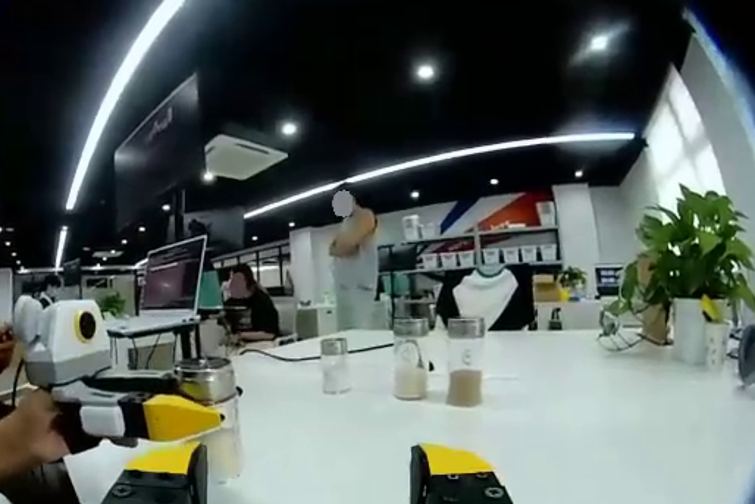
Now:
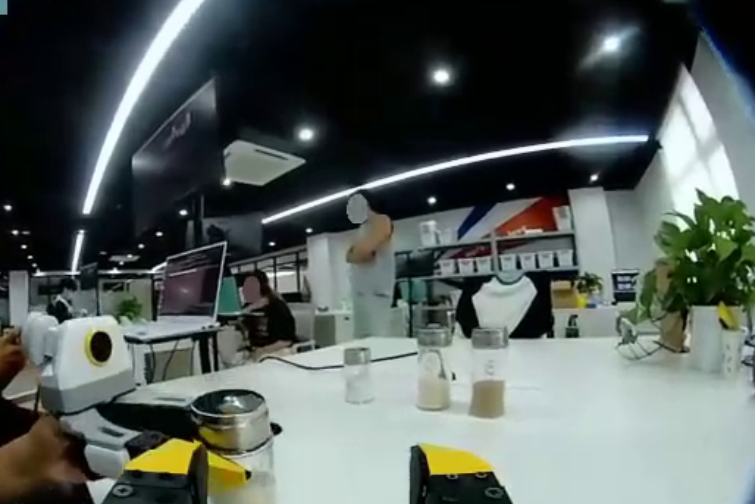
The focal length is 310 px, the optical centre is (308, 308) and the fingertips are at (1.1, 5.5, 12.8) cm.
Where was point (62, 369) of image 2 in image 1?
[54, 343]
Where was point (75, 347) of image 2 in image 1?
[65, 324]
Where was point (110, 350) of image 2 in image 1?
[95, 330]
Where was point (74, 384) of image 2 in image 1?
[64, 357]
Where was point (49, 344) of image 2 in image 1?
[39, 324]
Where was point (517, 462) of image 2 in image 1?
[501, 452]
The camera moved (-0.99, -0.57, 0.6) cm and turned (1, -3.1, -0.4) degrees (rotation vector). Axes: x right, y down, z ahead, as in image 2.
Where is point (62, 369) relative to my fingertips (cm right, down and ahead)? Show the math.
In image 1: (54, 343)
Lens distortion: too large to triangulate
Depth ≈ 15.1 cm
Right of the camera ≈ -16.0 cm
Down from the camera ≈ 4.0 cm
From the fingertips = (right, down, depth) - fingertips = (-16.0, 4.0, 15.1) - (1.1, 5.5, 12.8) = (-17.1, -1.5, 2.3) cm
Between the fingers? no
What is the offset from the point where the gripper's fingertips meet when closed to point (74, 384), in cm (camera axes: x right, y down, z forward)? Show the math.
In image 1: (64, 357)
Lens distortion: too large to triangulate
Depth ≈ 15.7 cm
Right of the camera ≈ -15.5 cm
Down from the camera ≈ 5.0 cm
From the fingertips = (right, down, depth) - fingertips = (-15.5, 5.0, 15.7) - (1.1, 5.5, 12.8) = (-16.6, -0.5, 2.9) cm
Between the fingers? no
